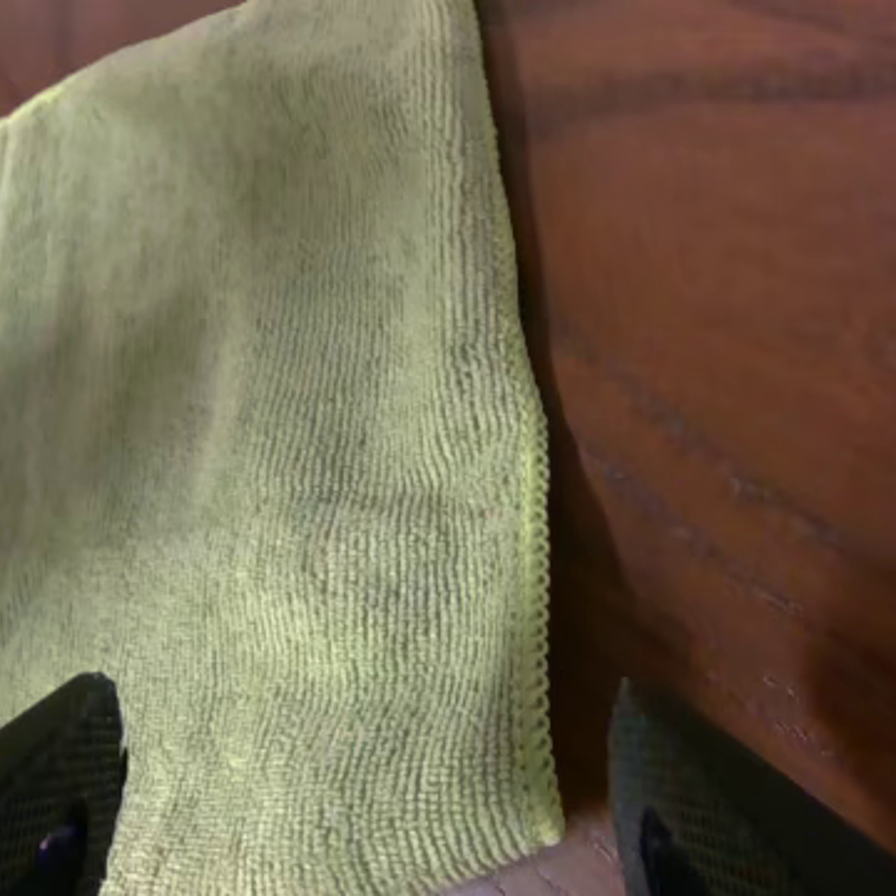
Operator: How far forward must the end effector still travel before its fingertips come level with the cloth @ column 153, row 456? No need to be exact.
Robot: 0.10m.
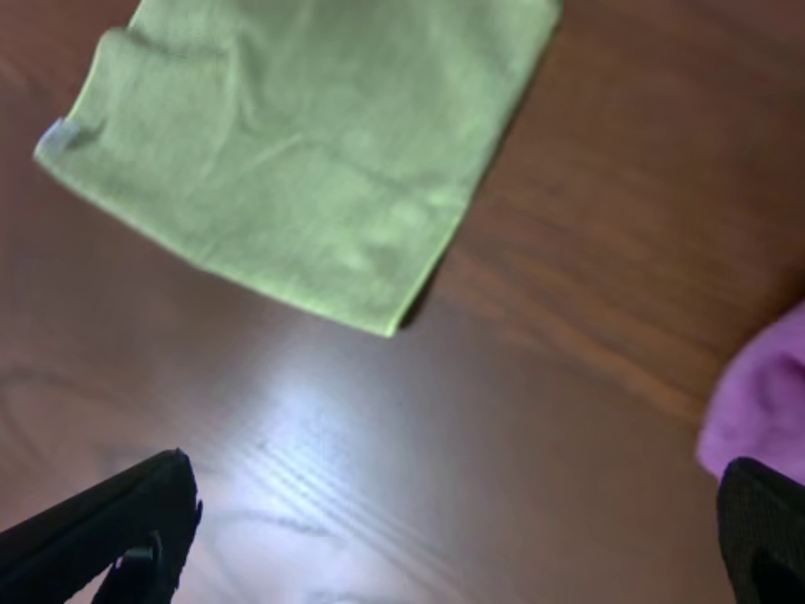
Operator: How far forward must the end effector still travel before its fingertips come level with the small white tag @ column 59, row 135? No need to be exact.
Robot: 0.33m.
